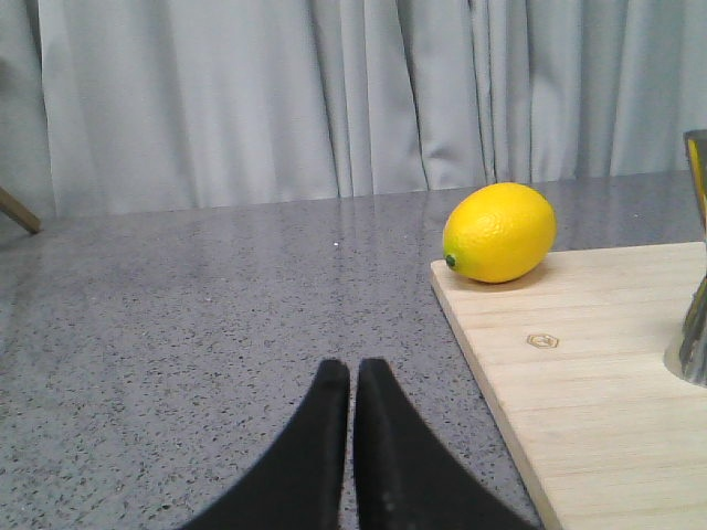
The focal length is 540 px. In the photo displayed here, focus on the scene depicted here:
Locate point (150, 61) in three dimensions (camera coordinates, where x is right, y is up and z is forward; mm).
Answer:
(-249, 222, 671)

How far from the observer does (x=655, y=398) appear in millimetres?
253

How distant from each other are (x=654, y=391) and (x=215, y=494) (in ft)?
0.679

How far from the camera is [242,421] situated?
289mm

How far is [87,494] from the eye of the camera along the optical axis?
247 millimetres

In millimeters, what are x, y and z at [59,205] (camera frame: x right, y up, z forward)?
(-383, 48, 714)

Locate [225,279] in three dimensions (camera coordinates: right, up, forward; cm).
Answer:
(-11.3, -3.3, 48.2)

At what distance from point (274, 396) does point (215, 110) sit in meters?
0.500

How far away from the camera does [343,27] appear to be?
670 mm

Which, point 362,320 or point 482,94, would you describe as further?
point 482,94

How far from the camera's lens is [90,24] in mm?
638

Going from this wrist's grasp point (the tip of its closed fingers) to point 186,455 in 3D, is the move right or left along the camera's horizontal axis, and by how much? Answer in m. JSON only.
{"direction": "left", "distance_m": 0.082}

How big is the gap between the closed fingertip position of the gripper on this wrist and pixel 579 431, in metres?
0.160

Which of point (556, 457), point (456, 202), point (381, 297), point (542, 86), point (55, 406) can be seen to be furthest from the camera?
point (542, 86)

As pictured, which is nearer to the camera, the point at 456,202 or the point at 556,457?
the point at 556,457

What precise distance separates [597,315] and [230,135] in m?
0.531

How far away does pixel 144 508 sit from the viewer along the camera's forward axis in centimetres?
23.7

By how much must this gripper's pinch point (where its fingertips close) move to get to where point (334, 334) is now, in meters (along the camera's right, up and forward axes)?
(-0.013, -0.029, 0.255)

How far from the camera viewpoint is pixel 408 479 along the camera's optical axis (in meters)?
0.072

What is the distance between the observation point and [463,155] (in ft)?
2.412

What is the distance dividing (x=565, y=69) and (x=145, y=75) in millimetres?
531

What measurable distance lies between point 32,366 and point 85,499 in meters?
0.151

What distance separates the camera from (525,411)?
24.9 centimetres

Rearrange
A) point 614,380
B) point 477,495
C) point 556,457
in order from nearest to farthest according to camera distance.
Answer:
point 477,495, point 556,457, point 614,380

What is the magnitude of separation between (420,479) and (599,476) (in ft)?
0.565

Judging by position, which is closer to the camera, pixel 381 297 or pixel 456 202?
pixel 381 297

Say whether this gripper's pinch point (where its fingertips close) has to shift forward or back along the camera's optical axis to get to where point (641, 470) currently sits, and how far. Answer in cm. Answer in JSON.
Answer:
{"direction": "forward", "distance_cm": 9.5}
